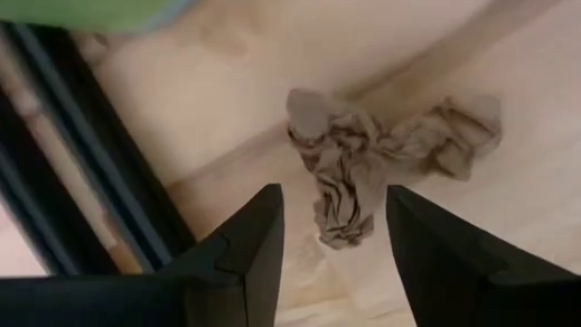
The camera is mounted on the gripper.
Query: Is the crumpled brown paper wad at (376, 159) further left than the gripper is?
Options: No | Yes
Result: No
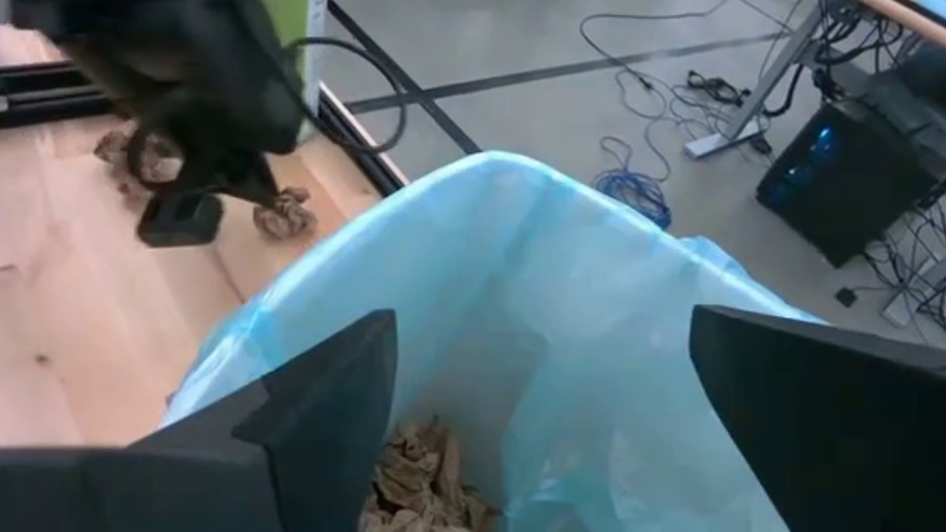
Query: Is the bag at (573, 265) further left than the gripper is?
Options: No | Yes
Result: No
